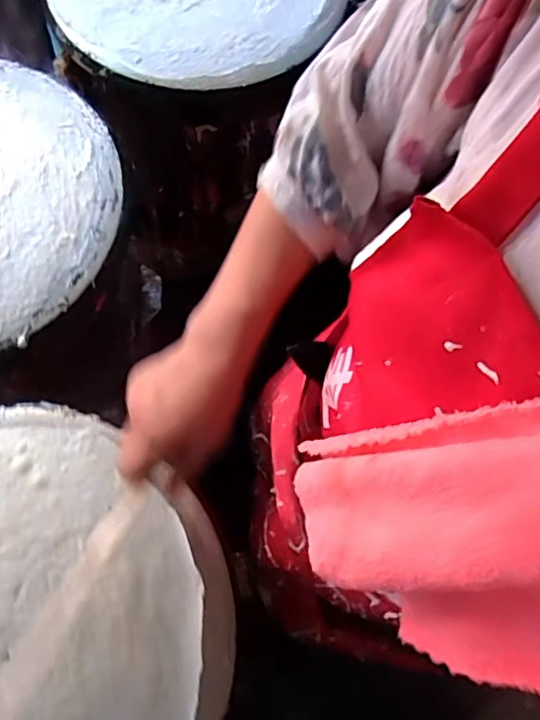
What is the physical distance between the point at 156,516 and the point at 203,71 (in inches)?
19.76

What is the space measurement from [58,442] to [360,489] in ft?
1.066

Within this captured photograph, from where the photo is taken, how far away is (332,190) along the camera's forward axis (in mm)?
384

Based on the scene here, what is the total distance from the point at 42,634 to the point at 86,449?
174 mm

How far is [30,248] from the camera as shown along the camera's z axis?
1.799 feet

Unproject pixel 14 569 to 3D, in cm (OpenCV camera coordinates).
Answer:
(-21.8, 17.7, 45.3)

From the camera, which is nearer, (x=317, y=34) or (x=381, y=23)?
(x=381, y=23)

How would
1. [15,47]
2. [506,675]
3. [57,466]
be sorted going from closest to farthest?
[506,675] → [57,466] → [15,47]

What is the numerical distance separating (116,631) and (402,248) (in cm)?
37.6

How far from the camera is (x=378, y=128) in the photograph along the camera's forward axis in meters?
0.376

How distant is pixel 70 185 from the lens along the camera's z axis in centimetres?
57.8

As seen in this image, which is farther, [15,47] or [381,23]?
[15,47]

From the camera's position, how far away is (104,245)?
564 millimetres

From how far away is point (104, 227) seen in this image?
574 mm

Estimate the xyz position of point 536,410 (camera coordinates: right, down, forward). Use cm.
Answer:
(9.5, 1.8, 21.1)

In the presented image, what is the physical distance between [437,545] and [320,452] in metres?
0.104

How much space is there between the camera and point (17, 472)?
48.4 centimetres

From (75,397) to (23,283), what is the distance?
0.337 metres

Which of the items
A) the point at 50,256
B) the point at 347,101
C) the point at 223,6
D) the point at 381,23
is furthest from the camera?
the point at 223,6

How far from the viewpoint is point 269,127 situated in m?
0.742

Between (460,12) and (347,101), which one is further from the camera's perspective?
(347,101)

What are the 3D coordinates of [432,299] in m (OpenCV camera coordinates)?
(0.077, -0.029, 0.277)

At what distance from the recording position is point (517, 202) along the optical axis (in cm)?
21.9
